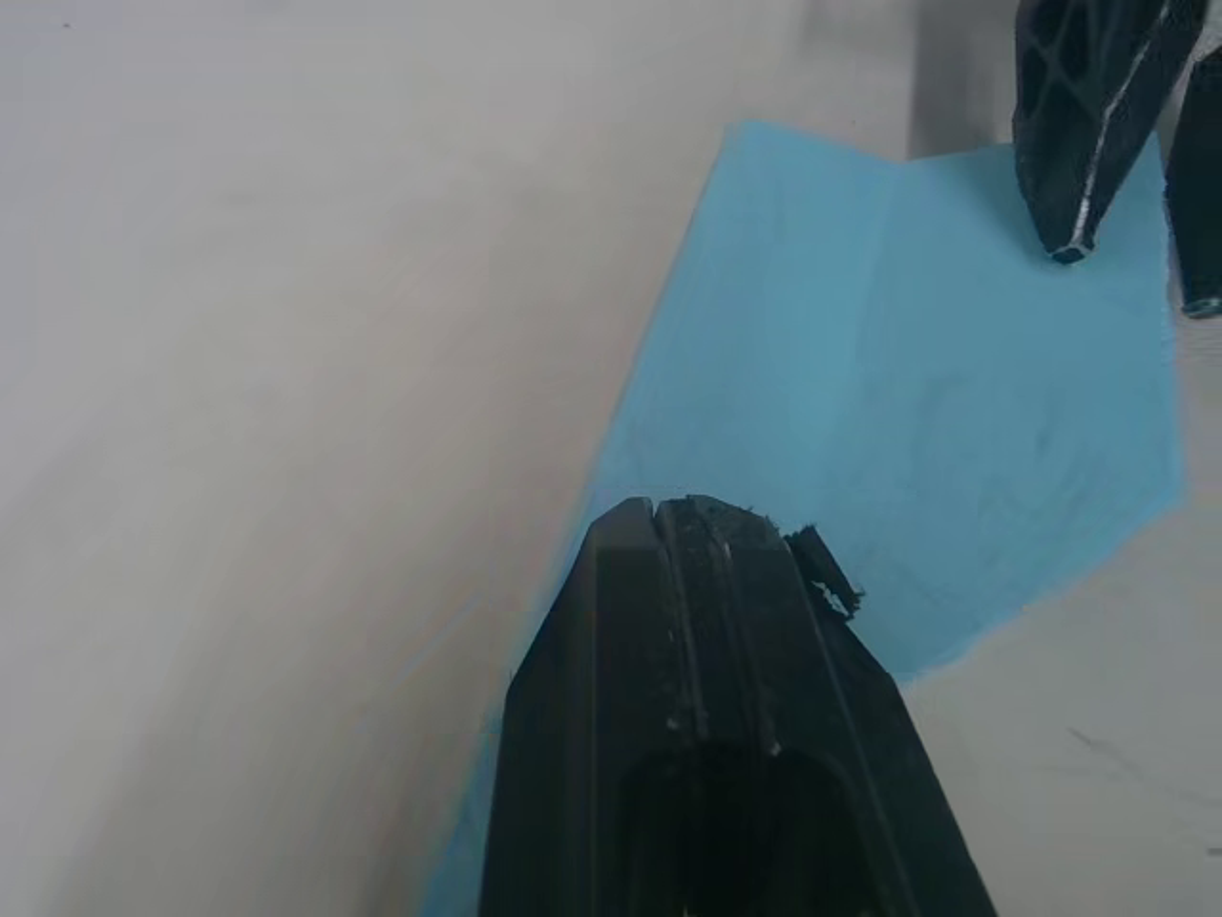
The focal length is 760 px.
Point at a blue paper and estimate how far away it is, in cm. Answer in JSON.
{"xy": [871, 363], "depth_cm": 11.0}
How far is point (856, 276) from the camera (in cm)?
11.8
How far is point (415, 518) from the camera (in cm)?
10.2
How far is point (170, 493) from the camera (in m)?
0.10
